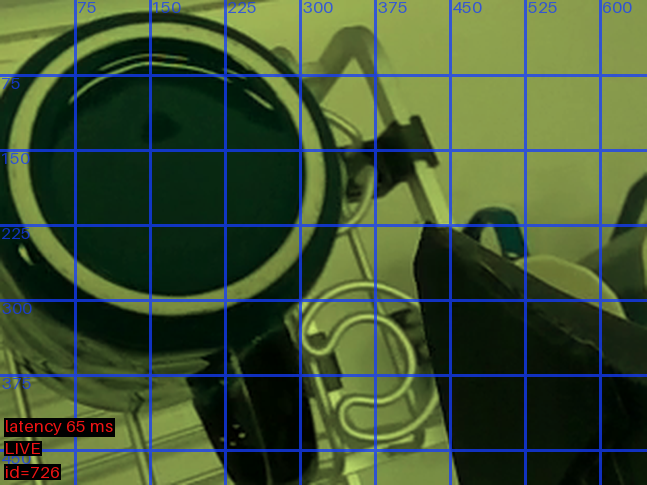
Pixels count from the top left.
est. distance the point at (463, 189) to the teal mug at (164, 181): 17.0 inches
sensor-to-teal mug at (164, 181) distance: 6.9 inches
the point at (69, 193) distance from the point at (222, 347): 1.8 inches
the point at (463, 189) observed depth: 23.0 inches
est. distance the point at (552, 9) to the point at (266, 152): 21.6 inches
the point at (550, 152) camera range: 24.3 inches
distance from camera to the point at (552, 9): 26.2 inches
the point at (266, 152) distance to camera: 7.2 inches
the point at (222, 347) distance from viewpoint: 6.9 inches
